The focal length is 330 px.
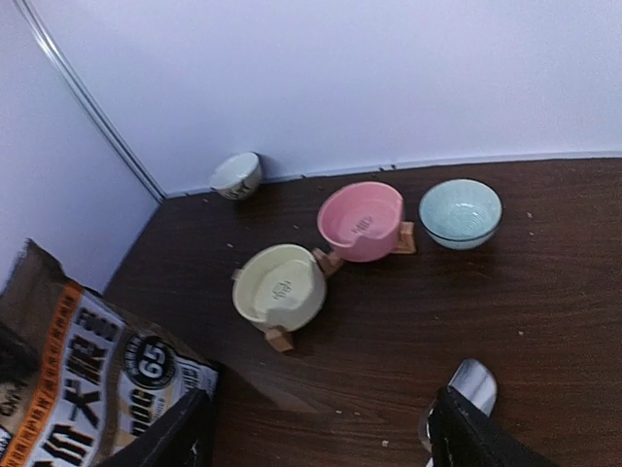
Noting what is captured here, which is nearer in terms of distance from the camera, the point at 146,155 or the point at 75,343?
the point at 75,343

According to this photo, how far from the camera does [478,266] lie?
0.398 meters

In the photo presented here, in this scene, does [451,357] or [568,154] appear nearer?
[451,357]

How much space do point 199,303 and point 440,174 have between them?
0.476m

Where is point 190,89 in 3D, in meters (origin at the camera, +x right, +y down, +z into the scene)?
(-0.263, -0.299, 0.617)

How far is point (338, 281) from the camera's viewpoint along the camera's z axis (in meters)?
0.469

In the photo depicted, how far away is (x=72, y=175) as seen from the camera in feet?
2.186

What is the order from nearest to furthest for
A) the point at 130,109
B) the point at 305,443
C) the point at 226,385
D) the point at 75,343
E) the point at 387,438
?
the point at 75,343 < the point at 387,438 < the point at 305,443 < the point at 226,385 < the point at 130,109

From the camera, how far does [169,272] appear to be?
64.0 centimetres

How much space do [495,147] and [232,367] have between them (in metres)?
0.567

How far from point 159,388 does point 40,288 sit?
0.162 m

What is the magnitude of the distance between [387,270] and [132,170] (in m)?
0.771

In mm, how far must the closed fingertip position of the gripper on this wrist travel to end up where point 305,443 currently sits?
302

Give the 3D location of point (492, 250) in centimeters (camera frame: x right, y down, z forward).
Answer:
(23.9, 2.6, 40.4)

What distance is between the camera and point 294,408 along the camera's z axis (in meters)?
0.362

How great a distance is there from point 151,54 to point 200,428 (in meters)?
0.720

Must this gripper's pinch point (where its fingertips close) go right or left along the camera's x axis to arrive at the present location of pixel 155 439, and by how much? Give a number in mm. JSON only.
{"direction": "left", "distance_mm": 40}

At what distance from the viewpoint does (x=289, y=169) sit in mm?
715

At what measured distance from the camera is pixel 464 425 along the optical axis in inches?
2.68

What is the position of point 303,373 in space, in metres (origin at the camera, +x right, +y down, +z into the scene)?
(-0.016, 0.179, 0.392)

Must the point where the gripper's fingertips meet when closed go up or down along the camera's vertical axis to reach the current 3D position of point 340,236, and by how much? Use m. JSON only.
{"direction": "up", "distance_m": 0.046}

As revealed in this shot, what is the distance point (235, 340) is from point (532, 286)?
41.7 cm

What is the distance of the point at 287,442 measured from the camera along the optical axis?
33.4 cm

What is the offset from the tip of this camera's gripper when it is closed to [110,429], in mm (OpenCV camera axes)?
(-194, 131, 136)

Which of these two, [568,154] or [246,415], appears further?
[568,154]

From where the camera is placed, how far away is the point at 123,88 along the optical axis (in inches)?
25.61

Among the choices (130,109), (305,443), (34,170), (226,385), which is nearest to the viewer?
(305,443)
